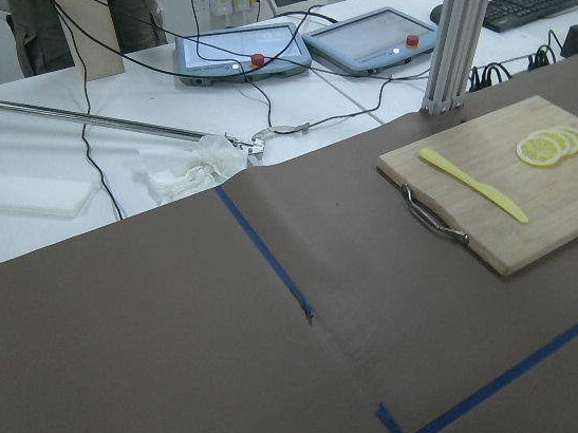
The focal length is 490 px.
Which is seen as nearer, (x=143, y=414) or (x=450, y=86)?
(x=143, y=414)

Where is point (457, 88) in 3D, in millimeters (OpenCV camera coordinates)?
(257, -196, 753)

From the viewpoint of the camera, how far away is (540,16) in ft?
4.54

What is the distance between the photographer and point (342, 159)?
2.337 feet

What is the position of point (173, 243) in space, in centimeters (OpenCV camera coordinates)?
(-13.7, 3.2, 58.7)

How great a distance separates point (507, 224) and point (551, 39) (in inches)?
37.18

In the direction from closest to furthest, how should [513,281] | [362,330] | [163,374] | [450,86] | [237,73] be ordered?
[163,374], [362,330], [513,281], [450,86], [237,73]

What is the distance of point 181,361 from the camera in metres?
0.47

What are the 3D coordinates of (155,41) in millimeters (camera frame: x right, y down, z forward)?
(-389, -512, 1453)

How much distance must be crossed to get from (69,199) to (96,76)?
408 millimetres

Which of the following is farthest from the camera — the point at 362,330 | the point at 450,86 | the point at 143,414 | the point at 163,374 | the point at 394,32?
the point at 394,32

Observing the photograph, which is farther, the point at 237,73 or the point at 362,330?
the point at 237,73

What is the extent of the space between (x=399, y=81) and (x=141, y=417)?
91.0 centimetres

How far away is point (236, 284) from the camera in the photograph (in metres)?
0.54

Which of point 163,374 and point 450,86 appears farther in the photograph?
point 450,86

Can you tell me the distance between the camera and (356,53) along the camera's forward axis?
1.14 metres

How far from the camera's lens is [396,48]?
1.16 m

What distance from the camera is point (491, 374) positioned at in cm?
46.2

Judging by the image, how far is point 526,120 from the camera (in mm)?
766

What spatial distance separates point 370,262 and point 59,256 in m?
0.36

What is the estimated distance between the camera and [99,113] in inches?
39.22

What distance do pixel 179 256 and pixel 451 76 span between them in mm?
476
